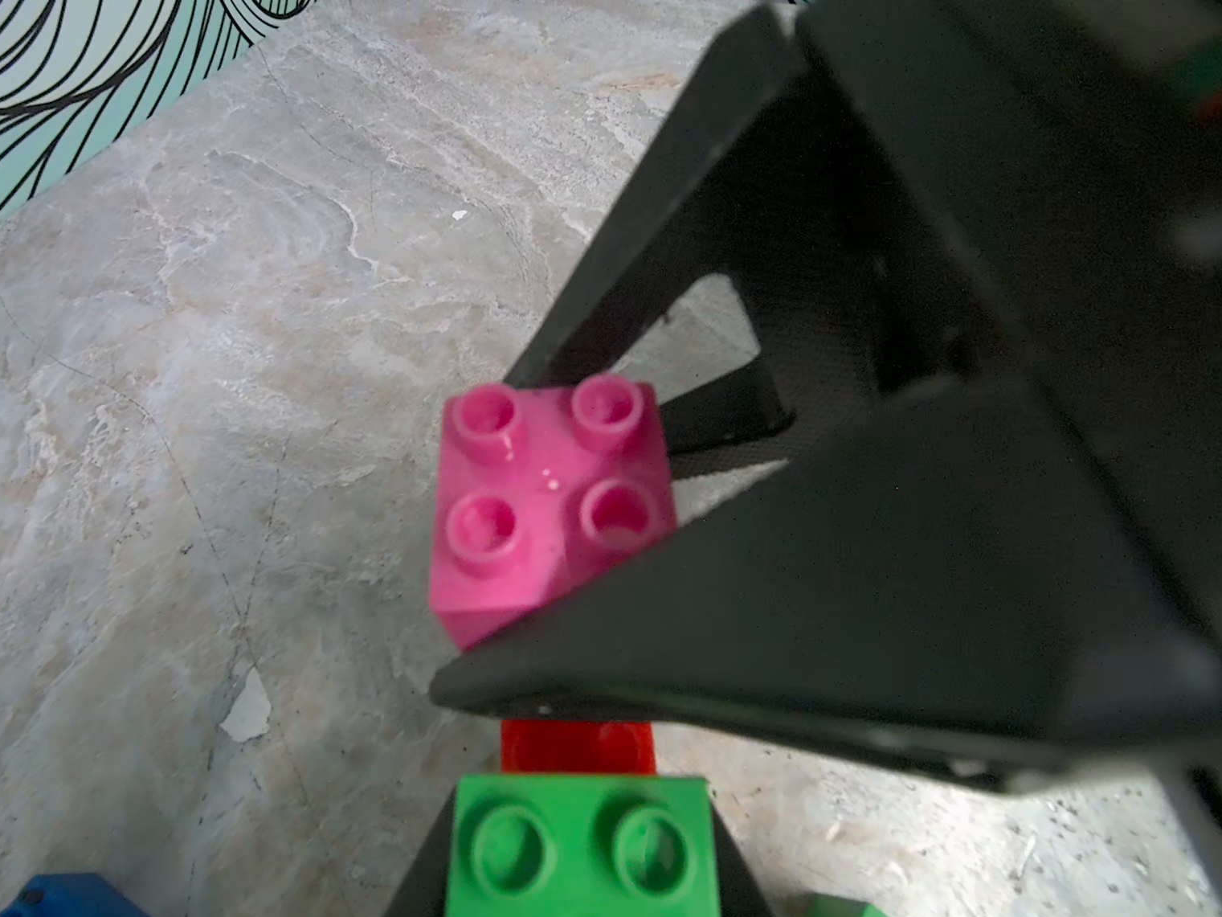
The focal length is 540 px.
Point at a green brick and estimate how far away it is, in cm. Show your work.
Location: (586, 861)
Edge pixels: (450, 869), (715, 869)
Span in pixels = 715 − 450 = 265 px
Real span ≈ 3.0 cm
Depth = focal length × real span ÷ span in pixels = 540 × 3.0 ÷ 265 = 6.1 cm
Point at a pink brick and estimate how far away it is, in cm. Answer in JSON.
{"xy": [553, 500], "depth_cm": 6.9}
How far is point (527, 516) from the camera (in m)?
0.068
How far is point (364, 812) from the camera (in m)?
0.155
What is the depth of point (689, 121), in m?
0.063
